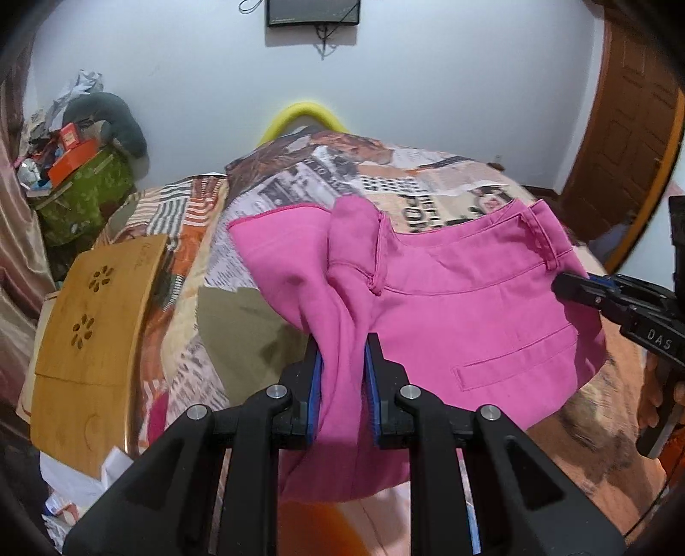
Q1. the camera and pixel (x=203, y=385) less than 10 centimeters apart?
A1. no

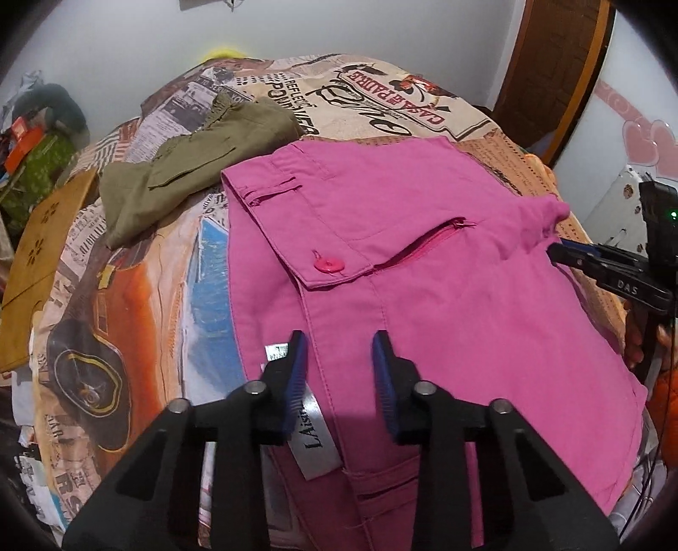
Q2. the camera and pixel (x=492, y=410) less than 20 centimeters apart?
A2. yes

